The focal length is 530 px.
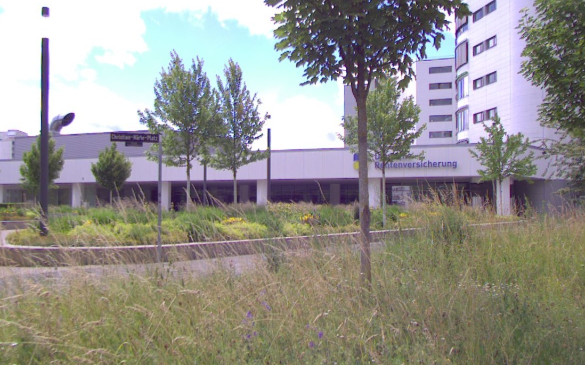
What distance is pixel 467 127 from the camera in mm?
54728

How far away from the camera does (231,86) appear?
23.4 meters

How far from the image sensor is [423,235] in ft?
29.1

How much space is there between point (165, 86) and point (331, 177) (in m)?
27.2

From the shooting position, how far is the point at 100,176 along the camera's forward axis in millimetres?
41635

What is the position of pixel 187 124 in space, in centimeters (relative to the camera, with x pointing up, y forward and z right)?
(215, 2025, -405)

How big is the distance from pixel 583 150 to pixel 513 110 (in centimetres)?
3140

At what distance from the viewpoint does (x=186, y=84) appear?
19666 millimetres

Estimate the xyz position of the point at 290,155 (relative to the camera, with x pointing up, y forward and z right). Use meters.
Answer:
(2.22, 45.18, -0.27)

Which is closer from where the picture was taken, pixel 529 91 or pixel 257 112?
pixel 257 112

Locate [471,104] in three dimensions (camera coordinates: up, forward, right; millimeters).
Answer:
(7537, 54168, 17845)

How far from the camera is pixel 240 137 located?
23.6m

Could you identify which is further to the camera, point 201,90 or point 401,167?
point 401,167

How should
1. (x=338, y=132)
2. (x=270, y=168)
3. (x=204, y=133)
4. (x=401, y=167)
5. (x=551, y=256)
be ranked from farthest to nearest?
(x=270, y=168), (x=401, y=167), (x=338, y=132), (x=204, y=133), (x=551, y=256)

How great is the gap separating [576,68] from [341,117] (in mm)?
10721

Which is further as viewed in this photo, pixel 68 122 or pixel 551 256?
pixel 68 122

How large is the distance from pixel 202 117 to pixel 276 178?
93.3ft

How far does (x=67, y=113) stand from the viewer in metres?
65.0

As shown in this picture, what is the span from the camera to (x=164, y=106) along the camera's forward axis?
799 inches

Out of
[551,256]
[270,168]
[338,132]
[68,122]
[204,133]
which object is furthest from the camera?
[68,122]

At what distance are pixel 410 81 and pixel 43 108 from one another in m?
10.7

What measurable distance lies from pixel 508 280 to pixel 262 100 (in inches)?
694

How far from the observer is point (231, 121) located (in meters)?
22.3
